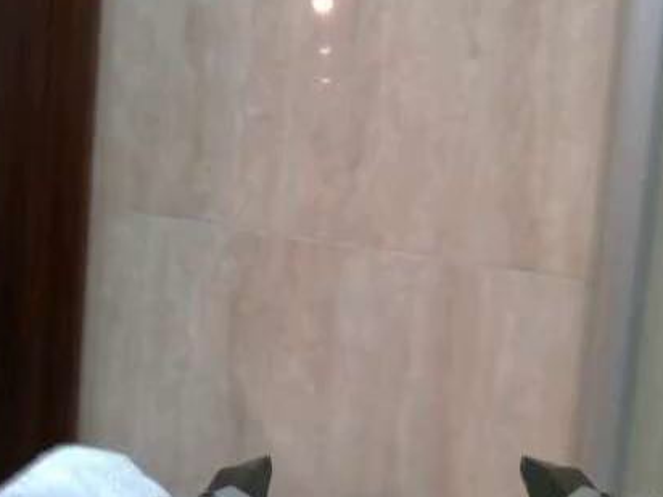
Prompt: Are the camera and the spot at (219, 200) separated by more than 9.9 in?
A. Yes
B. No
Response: A. Yes

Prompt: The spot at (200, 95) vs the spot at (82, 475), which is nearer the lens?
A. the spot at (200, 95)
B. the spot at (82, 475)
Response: B. the spot at (82, 475)

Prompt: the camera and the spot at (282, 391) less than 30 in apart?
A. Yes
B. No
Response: A. Yes

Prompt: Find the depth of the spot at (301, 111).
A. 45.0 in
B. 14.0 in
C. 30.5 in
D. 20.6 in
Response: D. 20.6 in

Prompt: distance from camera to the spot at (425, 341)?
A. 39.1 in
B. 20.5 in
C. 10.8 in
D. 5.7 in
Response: B. 20.5 in

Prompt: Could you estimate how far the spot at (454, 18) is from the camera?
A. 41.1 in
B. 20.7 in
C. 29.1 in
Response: B. 20.7 in

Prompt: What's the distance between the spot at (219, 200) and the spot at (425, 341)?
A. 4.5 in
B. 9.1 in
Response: B. 9.1 in

